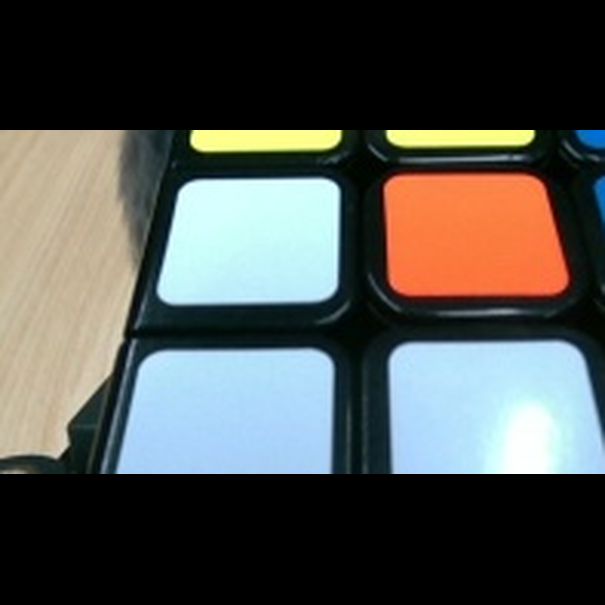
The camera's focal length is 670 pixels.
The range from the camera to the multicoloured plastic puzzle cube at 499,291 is 7.0 cm.
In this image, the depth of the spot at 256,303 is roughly 7.3 cm.
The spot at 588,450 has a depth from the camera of 5.7 cm.
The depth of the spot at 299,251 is 7.6 cm.
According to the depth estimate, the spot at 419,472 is 5.9 cm from the camera.
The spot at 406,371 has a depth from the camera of 6.6 cm.
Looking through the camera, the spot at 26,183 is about 31.5 cm away.
